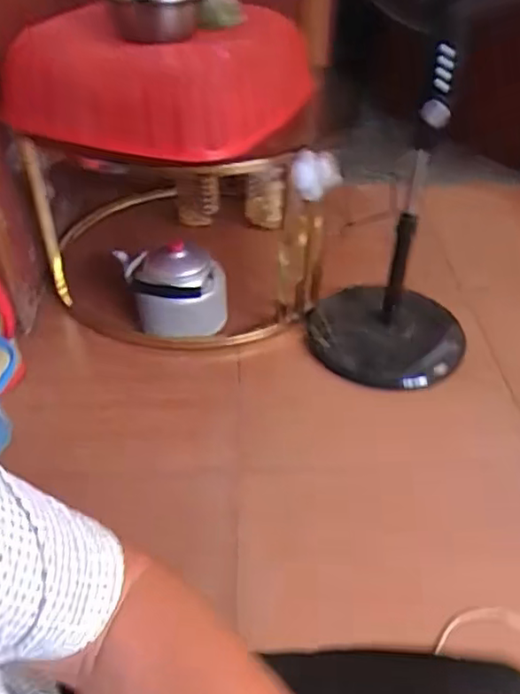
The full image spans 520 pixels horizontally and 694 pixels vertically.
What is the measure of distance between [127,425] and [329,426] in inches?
16.13

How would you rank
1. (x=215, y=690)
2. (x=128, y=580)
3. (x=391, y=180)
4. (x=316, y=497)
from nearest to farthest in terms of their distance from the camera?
1. (x=215, y=690)
2. (x=128, y=580)
3. (x=316, y=497)
4. (x=391, y=180)

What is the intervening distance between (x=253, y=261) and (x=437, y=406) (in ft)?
2.199

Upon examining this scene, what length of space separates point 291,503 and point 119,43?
865 millimetres

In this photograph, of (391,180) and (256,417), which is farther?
(391,180)

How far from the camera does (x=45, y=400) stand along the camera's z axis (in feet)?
4.226

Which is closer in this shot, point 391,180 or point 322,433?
point 322,433

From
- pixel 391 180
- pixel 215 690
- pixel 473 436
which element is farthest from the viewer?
pixel 391 180

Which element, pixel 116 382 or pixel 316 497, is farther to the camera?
pixel 116 382

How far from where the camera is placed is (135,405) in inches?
49.97

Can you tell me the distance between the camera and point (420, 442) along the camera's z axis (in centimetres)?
119.0

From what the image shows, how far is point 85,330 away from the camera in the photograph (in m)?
1.403

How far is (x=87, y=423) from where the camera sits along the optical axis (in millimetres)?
1258

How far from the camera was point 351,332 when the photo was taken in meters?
1.361

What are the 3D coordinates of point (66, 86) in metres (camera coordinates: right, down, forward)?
(-0.351, -0.474, 1.108)

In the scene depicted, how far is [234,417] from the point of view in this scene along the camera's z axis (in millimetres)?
1217

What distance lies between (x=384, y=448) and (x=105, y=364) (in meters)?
0.615

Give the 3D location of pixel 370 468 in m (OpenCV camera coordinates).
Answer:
(0.208, 0.228, 1.144)

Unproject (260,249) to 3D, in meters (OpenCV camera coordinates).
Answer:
(0.000, -0.267, 1.666)

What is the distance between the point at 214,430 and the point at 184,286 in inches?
12.35

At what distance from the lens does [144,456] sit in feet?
3.928

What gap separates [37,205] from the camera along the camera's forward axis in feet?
4.342

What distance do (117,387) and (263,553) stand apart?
47.9cm
